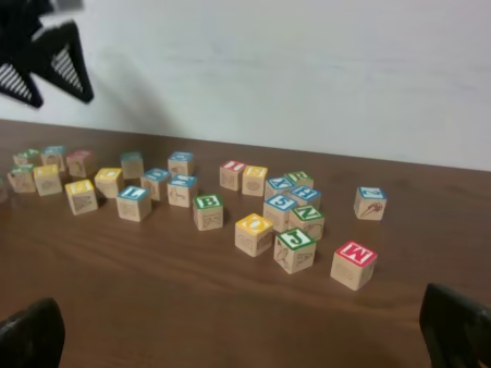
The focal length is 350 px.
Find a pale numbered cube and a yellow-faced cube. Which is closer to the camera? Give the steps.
Pale numbered cube: pixel (370, 197), depth: about 42.6 cm
Yellow-faced cube: pixel (254, 234), depth: about 36.4 cm
Compare the depths: 36.4 < 42.6
Closer: yellow-faced cube
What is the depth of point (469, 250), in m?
0.387
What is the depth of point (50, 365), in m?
0.087
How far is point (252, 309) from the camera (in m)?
0.316
